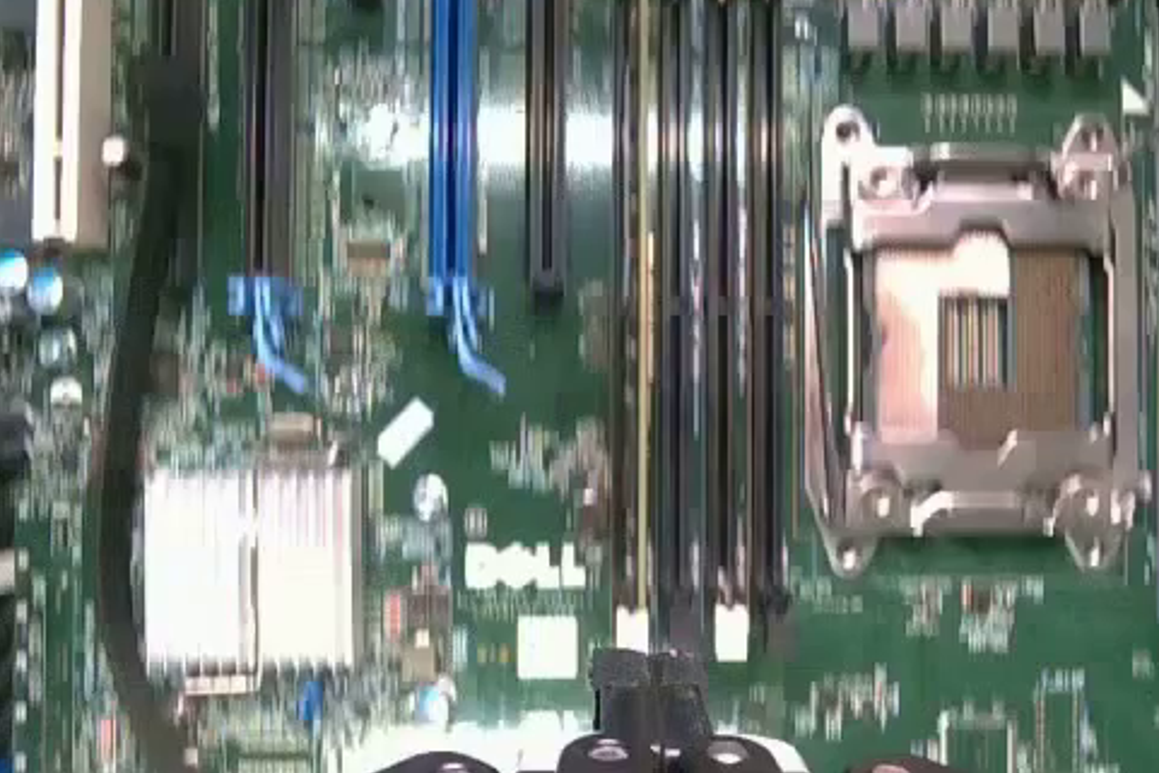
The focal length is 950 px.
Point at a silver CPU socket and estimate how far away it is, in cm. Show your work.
Pixel: (986, 343)
Edge pixels: (972, 145), (980, 533)
Span in the image = sqrt((980 - 972)^2 + (533 - 145)^2) = 388 px
Real span ≈ 8.5 cm
Distance = focal length * real span / span in the image = 950 * 8.5 / 388 = 20.8 cm
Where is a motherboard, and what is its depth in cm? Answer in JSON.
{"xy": [702, 258], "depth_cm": 21.0}
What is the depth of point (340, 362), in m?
0.210
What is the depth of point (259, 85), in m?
0.208
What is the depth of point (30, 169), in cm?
20.9
